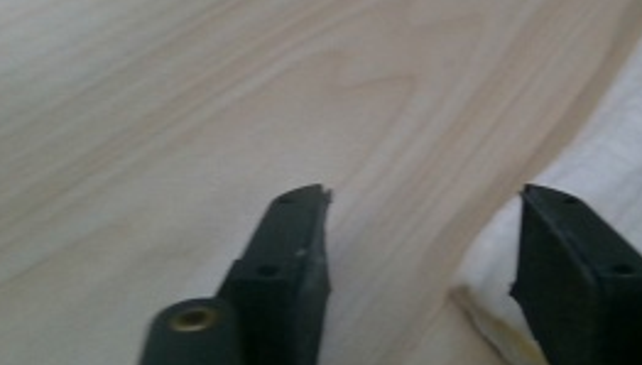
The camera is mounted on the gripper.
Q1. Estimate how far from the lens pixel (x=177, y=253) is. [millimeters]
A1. roughly 123 millimeters

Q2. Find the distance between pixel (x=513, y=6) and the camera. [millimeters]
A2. roughly 185 millimeters

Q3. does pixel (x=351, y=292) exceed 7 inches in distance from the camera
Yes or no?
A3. no

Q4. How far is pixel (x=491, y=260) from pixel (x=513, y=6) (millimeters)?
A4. roughly 104 millimeters

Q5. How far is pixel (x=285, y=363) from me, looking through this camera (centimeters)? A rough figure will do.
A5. roughly 7 centimeters

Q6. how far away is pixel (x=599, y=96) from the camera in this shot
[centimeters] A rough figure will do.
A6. roughly 17 centimeters

